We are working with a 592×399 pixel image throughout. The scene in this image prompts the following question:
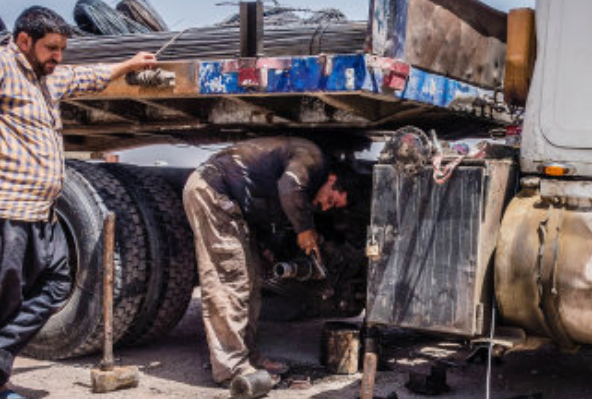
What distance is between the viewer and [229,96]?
4608 mm

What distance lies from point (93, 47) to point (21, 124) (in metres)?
1.38

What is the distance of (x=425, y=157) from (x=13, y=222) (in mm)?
1873

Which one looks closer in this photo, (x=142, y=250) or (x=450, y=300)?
(x=450, y=300)

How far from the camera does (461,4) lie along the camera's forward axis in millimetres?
4593

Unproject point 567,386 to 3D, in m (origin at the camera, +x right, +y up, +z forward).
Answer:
(1.43, -0.99, 4.52)

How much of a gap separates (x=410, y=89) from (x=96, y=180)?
206 centimetres

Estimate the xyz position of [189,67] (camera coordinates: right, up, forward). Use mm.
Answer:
(-550, 681, 4538)

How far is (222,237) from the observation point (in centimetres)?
455

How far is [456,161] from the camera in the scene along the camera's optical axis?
3880mm

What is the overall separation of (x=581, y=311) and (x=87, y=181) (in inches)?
115

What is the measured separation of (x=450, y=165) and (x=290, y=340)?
2279mm

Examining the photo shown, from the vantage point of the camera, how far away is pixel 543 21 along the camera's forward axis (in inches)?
147

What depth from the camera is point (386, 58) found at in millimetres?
3969

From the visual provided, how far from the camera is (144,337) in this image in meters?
5.28

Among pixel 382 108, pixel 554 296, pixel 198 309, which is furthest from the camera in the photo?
pixel 198 309

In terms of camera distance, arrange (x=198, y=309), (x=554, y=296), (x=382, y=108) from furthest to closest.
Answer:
(x=198, y=309)
(x=382, y=108)
(x=554, y=296)

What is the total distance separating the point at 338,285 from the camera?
5.08 meters

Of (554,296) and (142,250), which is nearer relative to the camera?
(554,296)

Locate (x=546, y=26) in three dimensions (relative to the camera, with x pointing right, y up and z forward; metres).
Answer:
(1.08, 0.74, 3.71)

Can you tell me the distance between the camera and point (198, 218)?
4.56 metres

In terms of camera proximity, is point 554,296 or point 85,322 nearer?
point 554,296

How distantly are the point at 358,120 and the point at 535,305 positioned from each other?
1364 mm
